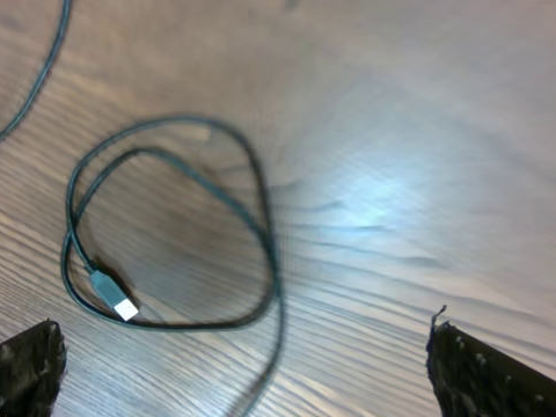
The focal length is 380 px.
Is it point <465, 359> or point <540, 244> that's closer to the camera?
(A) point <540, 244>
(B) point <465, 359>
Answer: (B) point <465, 359>
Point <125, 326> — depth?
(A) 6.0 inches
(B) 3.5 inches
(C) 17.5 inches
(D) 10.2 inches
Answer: (D) 10.2 inches
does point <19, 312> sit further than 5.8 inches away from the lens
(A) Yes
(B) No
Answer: (A) Yes
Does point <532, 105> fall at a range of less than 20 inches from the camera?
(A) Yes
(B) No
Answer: (A) Yes
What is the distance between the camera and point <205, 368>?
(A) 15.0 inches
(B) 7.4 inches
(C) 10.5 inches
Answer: (C) 10.5 inches
